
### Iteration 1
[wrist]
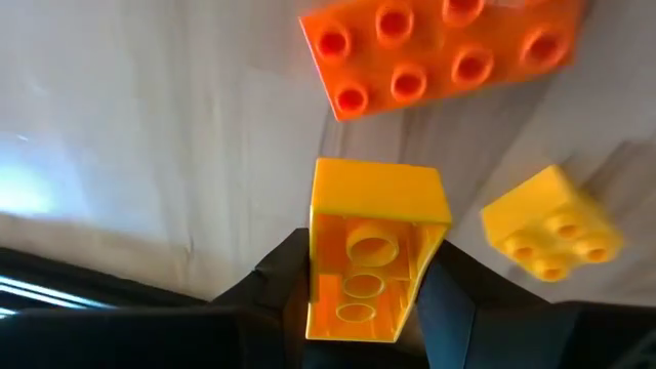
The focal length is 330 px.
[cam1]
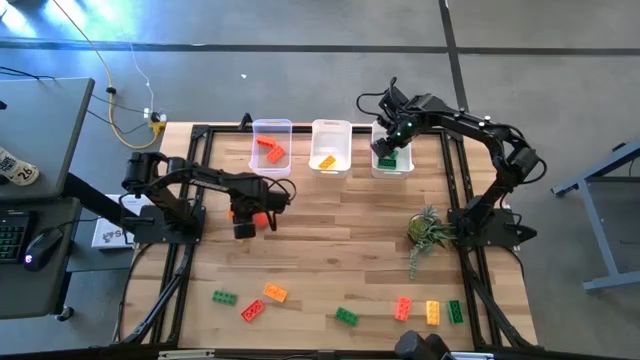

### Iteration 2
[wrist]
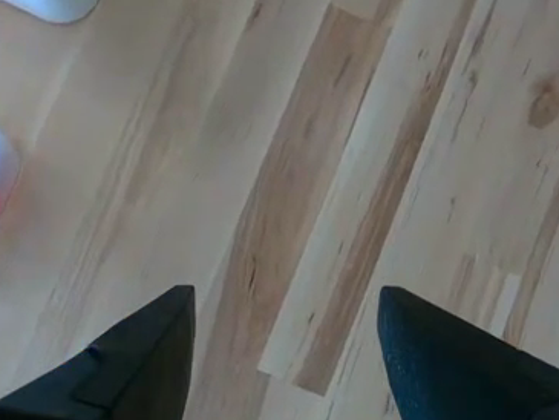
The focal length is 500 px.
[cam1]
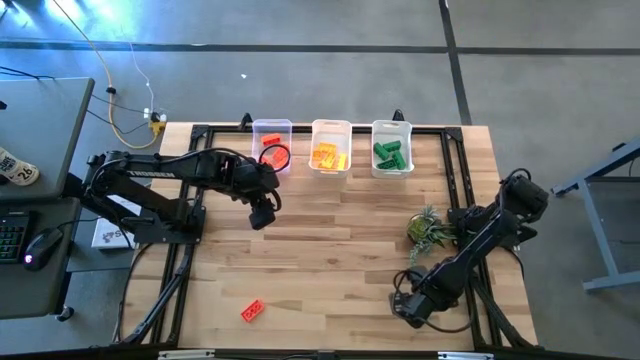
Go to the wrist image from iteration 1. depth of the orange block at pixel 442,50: 8cm
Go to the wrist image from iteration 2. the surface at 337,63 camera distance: 31cm
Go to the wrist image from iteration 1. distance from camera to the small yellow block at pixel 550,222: 11cm
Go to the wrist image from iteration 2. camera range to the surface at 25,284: 28cm
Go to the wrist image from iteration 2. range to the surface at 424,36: 32cm
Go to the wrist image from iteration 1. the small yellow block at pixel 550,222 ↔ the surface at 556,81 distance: 5cm
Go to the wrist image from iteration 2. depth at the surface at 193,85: 30cm
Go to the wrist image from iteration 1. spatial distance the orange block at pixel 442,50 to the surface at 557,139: 6cm
